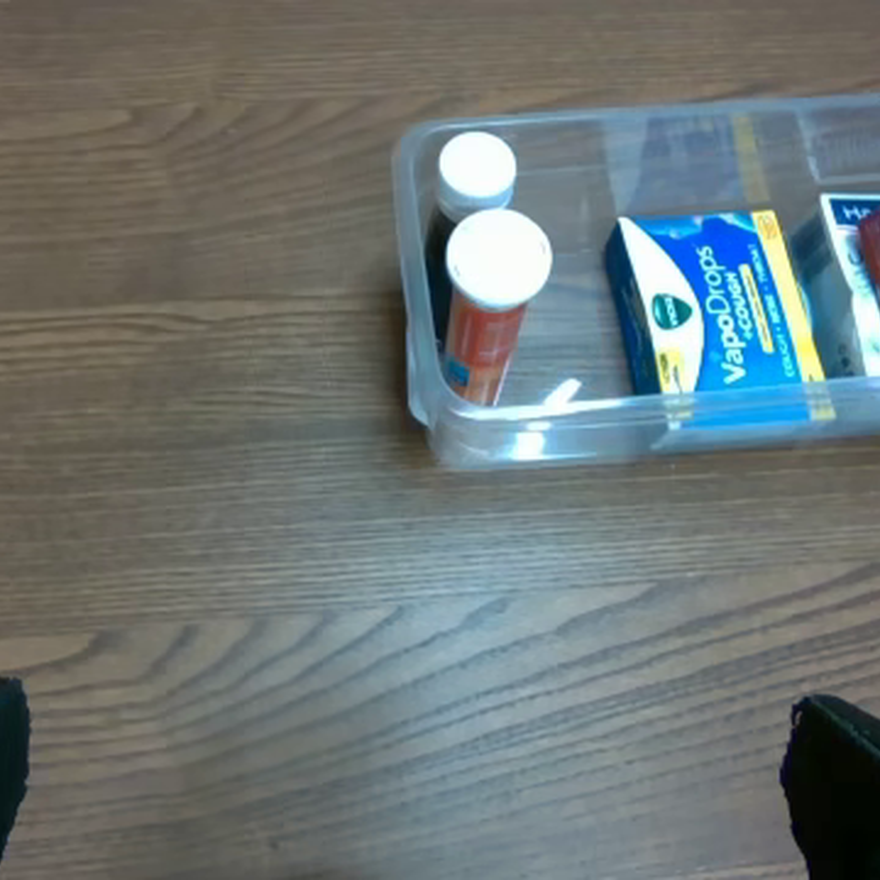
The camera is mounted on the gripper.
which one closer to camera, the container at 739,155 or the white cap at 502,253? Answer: The white cap.
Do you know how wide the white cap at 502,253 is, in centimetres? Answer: Approximately 3.4 cm.
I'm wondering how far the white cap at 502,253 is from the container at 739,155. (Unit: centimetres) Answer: Approximately 17.1 cm.
